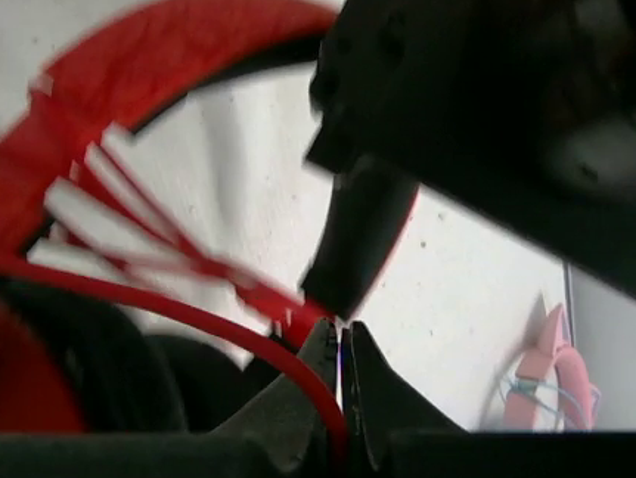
How far apart are pixel (19, 211) and pixel (238, 263) in real space, point to point?
(1) 17.8cm
(2) 10.9cm

1

Checking: how far is pixel (546, 164) from my camera right now?
(1) 25.9cm
(2) 42.8cm
(3) 15.7cm
(4) 9.5cm

4

Is pixel (19, 211) or pixel (531, 213) the nearer one?
(1) pixel (19, 211)
(2) pixel (531, 213)

2

How far does pixel (238, 263) lie from the point of view of this shot?
(1) 30.0cm
(2) 61.0cm
(3) 124.2cm

1

